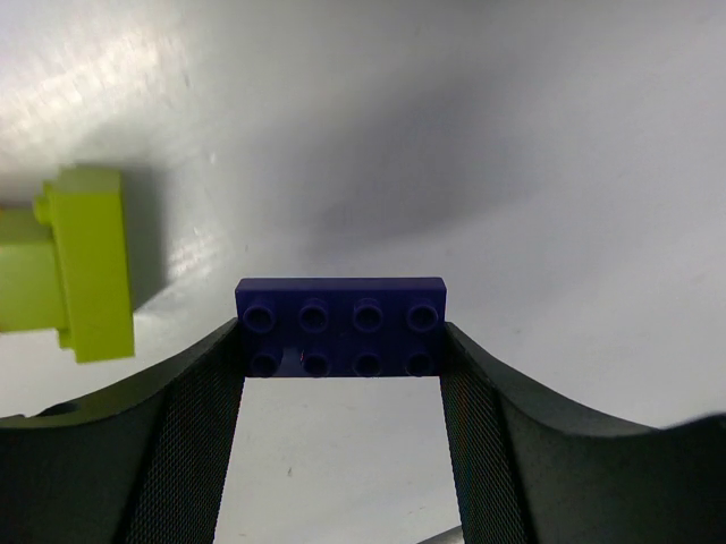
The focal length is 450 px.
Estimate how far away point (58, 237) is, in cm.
13.5
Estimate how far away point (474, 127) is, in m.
0.17
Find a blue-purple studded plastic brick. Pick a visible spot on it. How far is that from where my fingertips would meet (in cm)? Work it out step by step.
Where the fingertips would meet: pixel (343, 327), depth ~ 14.9 cm
Blue-purple studded plastic brick: pixel (319, 328), depth ~ 12.7 cm
Forward = object depth - fingertip depth = 12.7 - 14.9 = -2.2 cm
Right of the fingertips ~ -0.6 cm
Down from the fingertips ~ -0.2 cm
Distance = sqrt(forward**2 + right**2 + down**2) = sqrt((-2.2)**2 + (-0.6)**2 + (-0.2)**2) = 2.3 cm
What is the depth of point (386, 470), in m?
0.25
